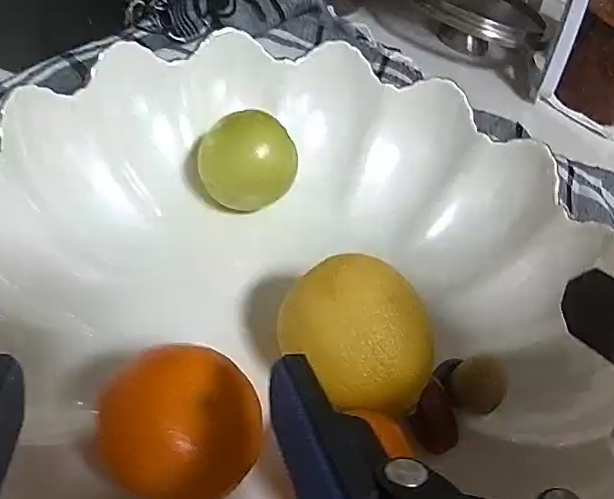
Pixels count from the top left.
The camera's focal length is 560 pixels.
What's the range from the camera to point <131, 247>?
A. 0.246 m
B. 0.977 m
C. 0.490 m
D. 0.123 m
A
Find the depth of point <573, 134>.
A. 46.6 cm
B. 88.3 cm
A
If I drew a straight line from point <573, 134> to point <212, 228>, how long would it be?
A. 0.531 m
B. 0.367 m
B
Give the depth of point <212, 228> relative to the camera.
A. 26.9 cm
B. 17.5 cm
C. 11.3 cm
A
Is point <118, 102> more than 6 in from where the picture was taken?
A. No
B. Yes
B
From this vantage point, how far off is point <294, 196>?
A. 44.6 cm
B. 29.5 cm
B
